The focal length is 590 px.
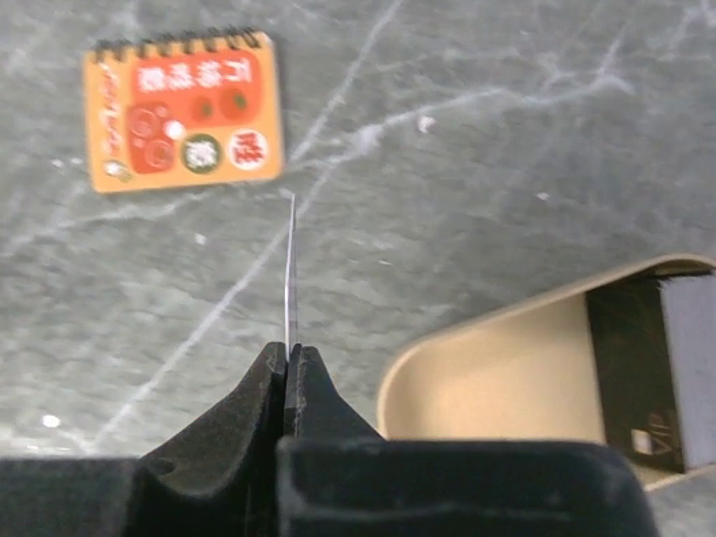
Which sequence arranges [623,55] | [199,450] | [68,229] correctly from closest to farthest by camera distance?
[199,450]
[68,229]
[623,55]

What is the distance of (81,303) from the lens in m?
0.320

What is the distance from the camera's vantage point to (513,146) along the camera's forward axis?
13.30 inches

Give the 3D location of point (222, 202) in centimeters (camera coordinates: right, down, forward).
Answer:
(-7.6, -3.7, 32.8)

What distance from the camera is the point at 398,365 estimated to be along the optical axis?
314mm

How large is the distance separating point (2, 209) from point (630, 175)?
354 mm

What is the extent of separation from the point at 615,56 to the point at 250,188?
0.716 ft

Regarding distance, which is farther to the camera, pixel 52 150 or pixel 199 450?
pixel 52 150

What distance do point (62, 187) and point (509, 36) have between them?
26.7 centimetres

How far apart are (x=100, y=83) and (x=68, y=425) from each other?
7.53 inches

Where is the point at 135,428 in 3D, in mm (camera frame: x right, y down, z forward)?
(-123, 89, 317)

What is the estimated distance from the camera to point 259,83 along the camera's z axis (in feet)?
1.070

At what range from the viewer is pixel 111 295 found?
321 mm

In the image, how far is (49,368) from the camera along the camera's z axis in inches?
12.47

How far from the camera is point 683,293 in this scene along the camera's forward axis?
278 millimetres

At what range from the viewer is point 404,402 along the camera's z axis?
31.9 cm

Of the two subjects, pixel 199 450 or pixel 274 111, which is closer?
pixel 199 450

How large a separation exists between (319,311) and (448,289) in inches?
2.82

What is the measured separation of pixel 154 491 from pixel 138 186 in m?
0.309

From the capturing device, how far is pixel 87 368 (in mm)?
318

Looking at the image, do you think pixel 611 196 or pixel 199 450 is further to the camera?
pixel 611 196

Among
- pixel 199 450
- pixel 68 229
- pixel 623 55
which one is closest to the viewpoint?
pixel 199 450

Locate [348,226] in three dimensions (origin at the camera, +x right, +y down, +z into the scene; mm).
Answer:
(-6, -23, 330)
